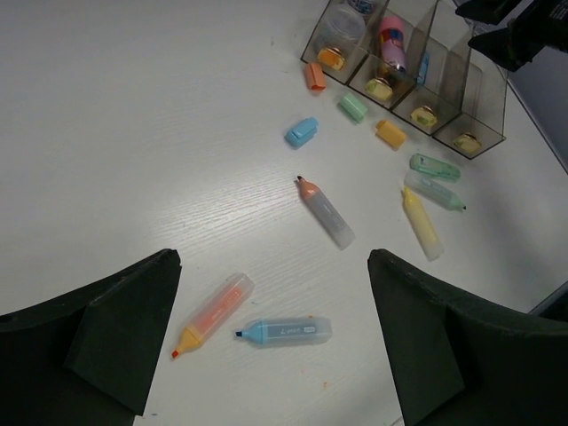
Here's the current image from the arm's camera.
Measured from the camera, the point at [351, 278] is 42 cm away.
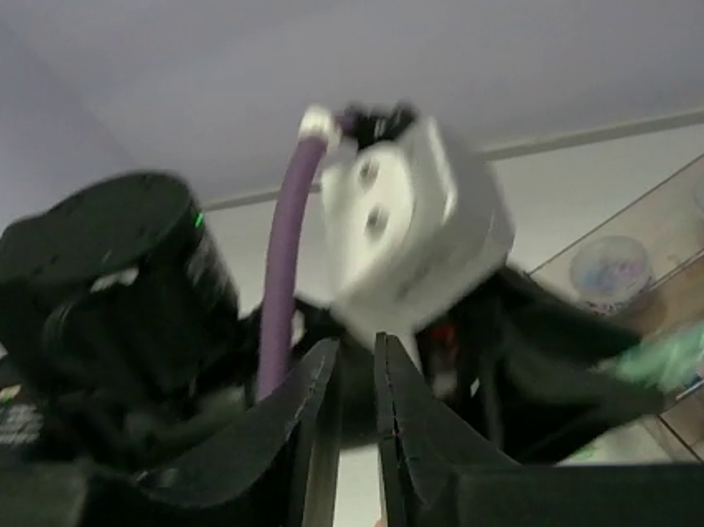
Measured from the camera, the point at [315, 145] is 17 cm away.
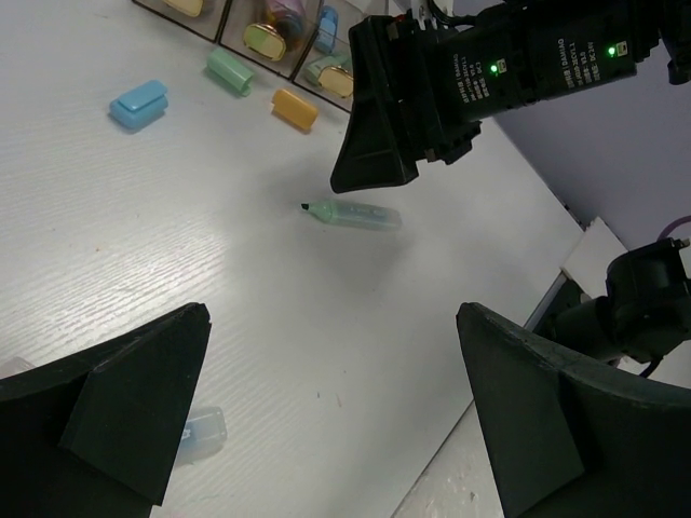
Measured from the camera, the point at [563, 77] is 23 cm away.
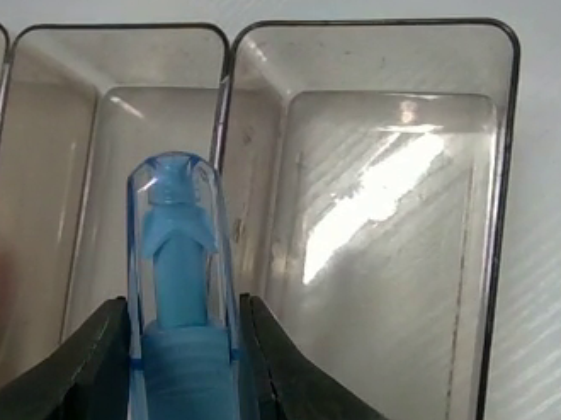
Measured from the camera, the point at [121, 412] is 12 cm away.
